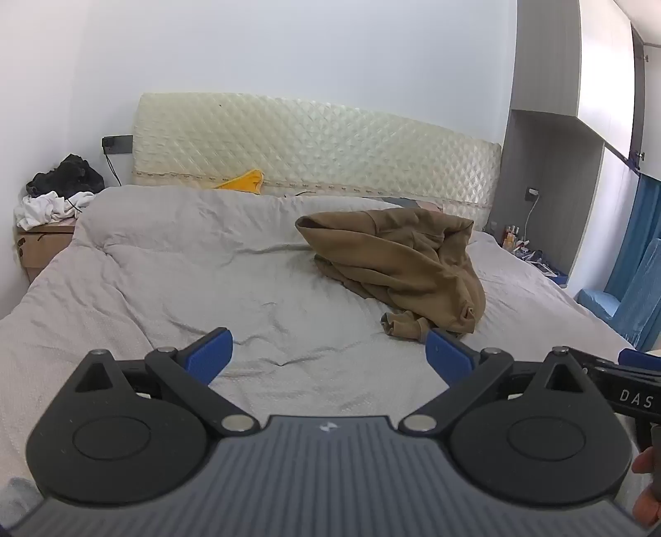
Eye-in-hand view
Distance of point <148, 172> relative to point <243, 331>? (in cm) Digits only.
95.9

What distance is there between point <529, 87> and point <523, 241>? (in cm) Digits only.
94.4

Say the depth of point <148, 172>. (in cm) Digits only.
111.6

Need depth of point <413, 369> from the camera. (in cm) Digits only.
54.4

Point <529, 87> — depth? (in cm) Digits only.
122.9

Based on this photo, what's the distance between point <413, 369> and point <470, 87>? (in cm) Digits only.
154.0

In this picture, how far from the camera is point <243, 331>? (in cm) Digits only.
59.2

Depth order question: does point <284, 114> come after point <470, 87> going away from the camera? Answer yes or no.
no

